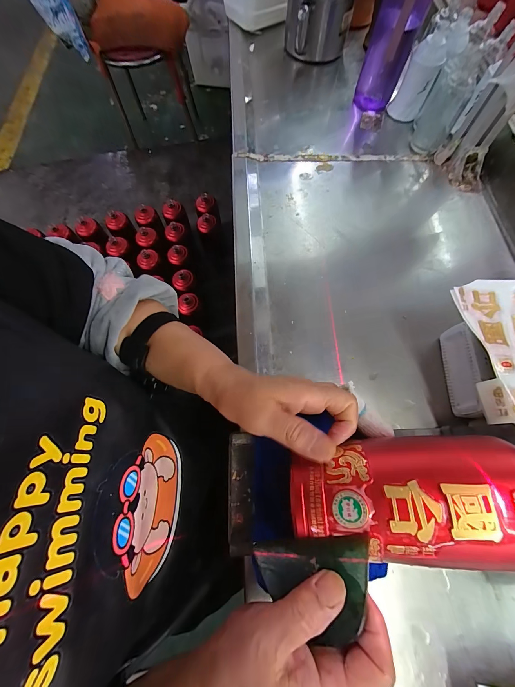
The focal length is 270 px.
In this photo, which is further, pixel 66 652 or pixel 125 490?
pixel 125 490

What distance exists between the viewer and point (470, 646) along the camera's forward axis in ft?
0.793

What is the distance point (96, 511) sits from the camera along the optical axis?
7.30 inches

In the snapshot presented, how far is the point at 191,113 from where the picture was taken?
1.377 m

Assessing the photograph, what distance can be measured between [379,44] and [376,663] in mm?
765

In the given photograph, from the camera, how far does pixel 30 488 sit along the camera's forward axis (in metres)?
0.147

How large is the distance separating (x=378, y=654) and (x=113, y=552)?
7.10 inches

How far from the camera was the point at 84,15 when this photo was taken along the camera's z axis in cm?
101.4

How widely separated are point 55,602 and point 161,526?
0.110 m

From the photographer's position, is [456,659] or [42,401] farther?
[456,659]

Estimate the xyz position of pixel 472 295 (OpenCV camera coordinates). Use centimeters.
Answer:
(22.7, -5.1, 28.2)

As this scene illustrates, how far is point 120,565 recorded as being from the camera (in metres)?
0.194

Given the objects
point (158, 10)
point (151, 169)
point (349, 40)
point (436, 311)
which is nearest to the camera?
point (436, 311)

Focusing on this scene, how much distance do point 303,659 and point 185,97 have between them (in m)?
1.845

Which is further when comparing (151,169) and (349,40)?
(151,169)

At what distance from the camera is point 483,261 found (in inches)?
16.49

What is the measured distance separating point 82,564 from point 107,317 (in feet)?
0.645

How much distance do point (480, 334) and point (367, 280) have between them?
25.6 centimetres

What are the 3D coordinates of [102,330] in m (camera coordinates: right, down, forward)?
(-0.157, -0.013, 0.271)

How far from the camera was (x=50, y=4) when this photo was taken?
88.1 centimetres

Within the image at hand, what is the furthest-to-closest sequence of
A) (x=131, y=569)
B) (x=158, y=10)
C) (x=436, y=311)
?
(x=158, y=10) > (x=436, y=311) > (x=131, y=569)

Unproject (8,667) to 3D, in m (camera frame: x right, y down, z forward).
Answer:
(-0.116, 0.151, 0.125)

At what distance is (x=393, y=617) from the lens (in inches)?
9.72
